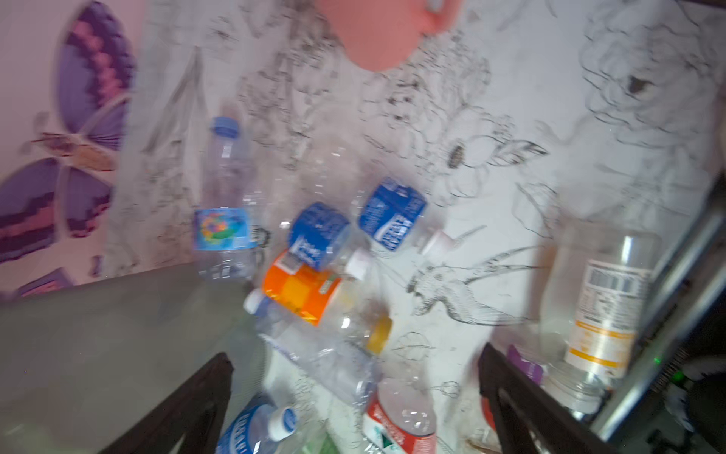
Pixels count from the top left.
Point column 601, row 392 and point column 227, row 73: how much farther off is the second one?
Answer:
5.7 inches
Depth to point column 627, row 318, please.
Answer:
7.7 inches
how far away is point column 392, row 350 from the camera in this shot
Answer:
12.4 inches
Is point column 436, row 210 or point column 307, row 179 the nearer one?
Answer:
Point column 436, row 210
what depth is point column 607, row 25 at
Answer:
8.9 inches
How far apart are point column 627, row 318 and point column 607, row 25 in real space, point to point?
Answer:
9.3 inches
